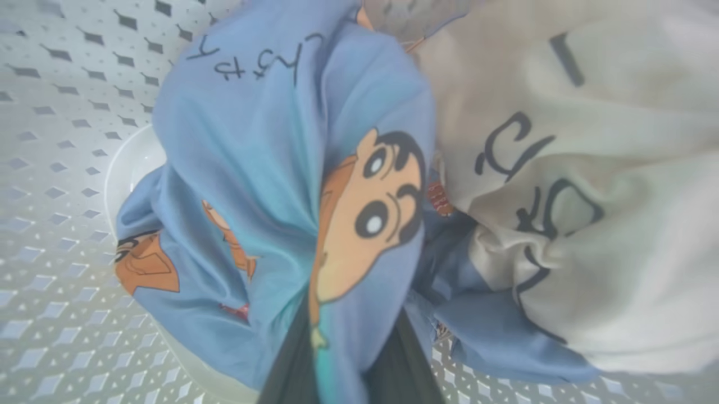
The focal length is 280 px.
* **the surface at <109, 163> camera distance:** 130 millimeters
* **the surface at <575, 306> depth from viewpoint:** 76 millimeters
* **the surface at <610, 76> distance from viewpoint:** 72 millimeters
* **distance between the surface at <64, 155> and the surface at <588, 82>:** 194 millimeters
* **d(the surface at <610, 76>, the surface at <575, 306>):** 64 millimeters
